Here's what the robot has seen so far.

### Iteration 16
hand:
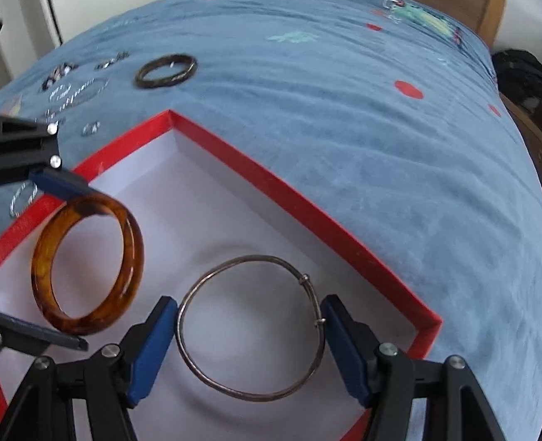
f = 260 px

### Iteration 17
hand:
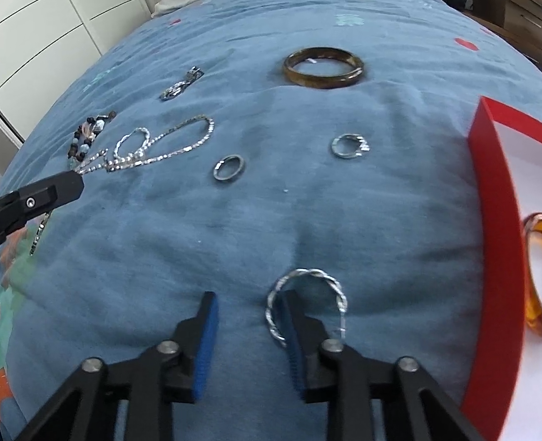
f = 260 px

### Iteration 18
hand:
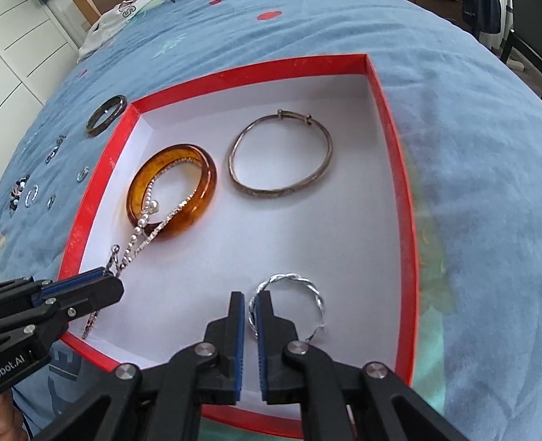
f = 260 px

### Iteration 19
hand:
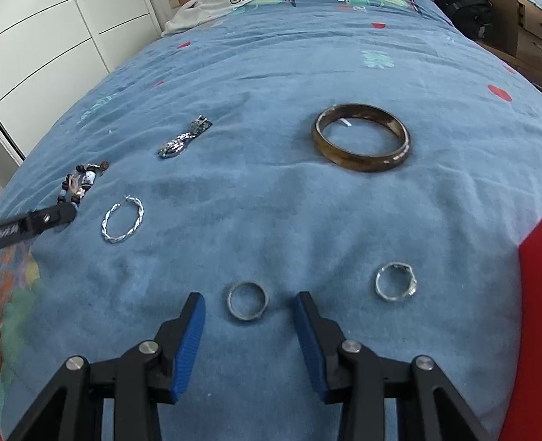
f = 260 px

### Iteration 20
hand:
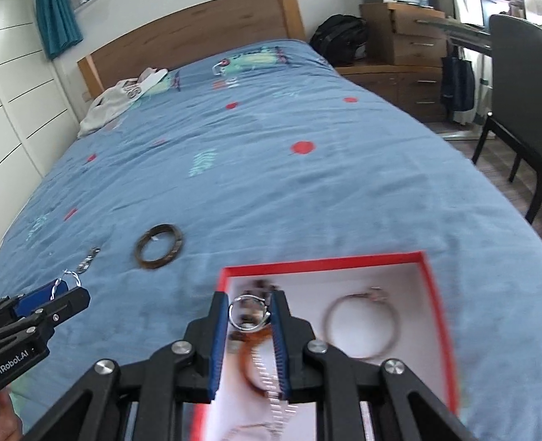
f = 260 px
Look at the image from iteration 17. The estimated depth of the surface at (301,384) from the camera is 69mm.
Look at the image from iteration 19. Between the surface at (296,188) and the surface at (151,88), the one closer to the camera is the surface at (296,188).
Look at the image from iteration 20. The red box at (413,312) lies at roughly 209mm from the camera.
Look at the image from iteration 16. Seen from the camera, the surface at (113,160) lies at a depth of 143mm.
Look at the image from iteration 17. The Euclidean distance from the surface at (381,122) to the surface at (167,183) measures 151mm.
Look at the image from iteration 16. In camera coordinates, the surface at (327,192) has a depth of 162mm.
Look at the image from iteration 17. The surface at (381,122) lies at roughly 149mm from the camera.
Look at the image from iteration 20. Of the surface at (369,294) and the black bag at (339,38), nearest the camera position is the surface at (369,294).
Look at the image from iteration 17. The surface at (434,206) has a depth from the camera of 112mm.
